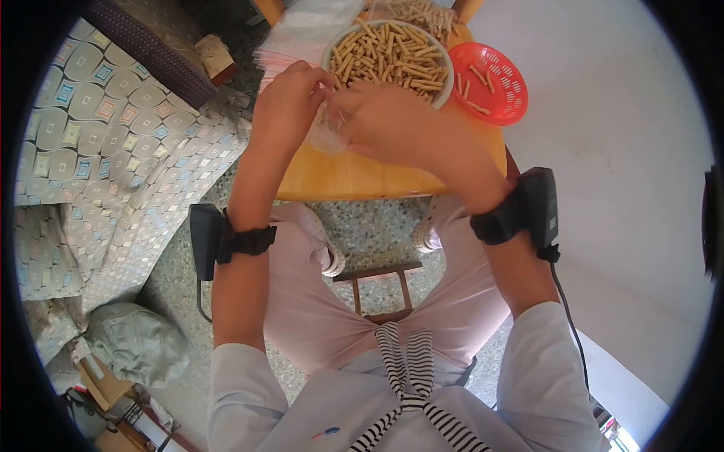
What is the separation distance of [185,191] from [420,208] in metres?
0.817

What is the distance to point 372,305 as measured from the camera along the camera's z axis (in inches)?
33.18

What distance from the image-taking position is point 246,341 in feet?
0.704

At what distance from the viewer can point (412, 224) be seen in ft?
2.675

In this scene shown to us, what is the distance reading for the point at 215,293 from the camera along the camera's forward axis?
21.2 cm

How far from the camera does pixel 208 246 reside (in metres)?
0.172

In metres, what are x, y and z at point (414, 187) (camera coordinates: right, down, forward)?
(0.075, -0.059, 0.361)

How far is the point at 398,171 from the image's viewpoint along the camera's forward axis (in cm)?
35.9

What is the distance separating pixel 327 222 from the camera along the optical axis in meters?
0.813

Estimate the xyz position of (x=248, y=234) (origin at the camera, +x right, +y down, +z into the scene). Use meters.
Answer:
(-0.114, 0.010, 0.200)

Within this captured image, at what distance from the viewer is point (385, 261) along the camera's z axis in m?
0.822

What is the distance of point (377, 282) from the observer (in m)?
0.837

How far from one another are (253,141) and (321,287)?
0.273m

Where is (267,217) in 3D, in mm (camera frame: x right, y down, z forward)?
(-105, -7, 226)
